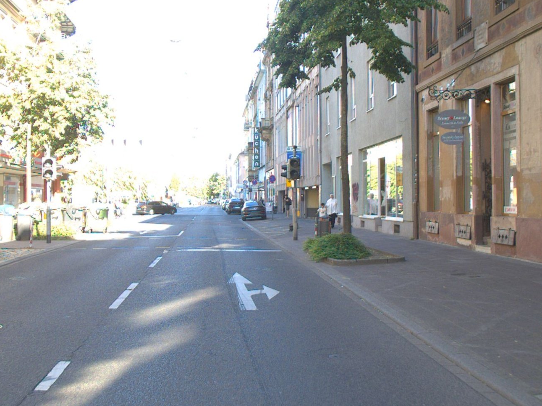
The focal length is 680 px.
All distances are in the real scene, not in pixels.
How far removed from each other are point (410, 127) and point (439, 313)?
13.8m

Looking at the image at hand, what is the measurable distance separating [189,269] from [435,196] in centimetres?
927

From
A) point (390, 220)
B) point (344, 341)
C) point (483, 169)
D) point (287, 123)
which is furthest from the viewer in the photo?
point (287, 123)

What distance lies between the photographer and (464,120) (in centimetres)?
1660

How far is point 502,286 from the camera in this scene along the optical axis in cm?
1102

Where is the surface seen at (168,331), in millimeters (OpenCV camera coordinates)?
(-1197, 1435, 7918)

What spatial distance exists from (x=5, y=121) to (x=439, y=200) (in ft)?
58.2

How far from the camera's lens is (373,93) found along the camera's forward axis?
27833 mm

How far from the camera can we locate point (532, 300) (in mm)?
9616

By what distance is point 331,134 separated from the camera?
36191 millimetres

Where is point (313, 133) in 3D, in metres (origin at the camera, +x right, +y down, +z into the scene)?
(2.67, -4.15, 42.58)

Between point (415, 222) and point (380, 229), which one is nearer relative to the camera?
point (415, 222)

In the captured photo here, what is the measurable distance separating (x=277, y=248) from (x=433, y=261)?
765 centimetres

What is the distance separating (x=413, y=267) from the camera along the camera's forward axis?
14158 mm

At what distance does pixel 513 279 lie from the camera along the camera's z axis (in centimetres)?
1168

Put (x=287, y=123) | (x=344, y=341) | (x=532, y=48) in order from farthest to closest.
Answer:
(x=287, y=123)
(x=532, y=48)
(x=344, y=341)

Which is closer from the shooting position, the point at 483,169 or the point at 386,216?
the point at 483,169

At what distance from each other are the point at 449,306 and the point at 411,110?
1356cm

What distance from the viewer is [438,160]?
68.7ft

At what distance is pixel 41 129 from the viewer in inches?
1085

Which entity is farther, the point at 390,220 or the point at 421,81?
the point at 390,220

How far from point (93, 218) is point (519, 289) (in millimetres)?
25507

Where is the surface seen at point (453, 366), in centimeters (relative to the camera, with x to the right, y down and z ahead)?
(172, 148, 654)
